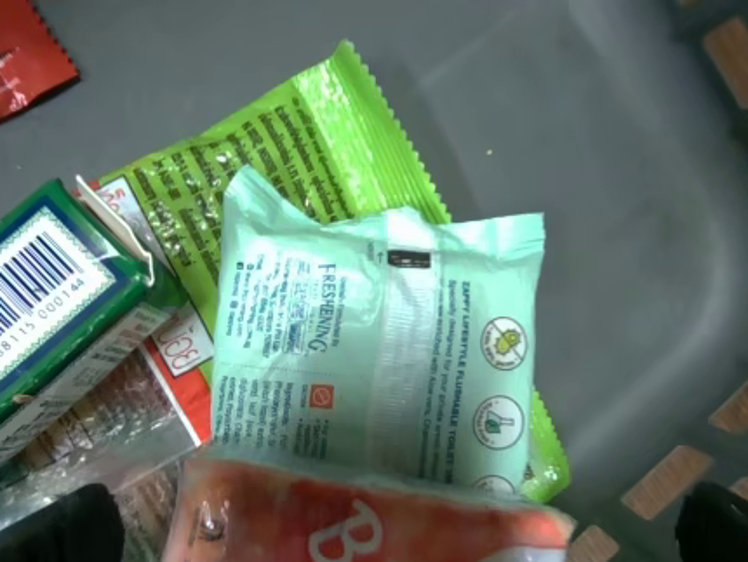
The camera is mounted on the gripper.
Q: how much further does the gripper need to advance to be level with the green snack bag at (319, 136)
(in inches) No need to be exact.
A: 3 in
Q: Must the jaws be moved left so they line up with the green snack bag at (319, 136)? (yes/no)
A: Yes
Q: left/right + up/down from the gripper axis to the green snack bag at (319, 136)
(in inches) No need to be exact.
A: 1 in left, 2 in up
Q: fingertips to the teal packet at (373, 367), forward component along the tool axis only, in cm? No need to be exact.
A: 3 cm
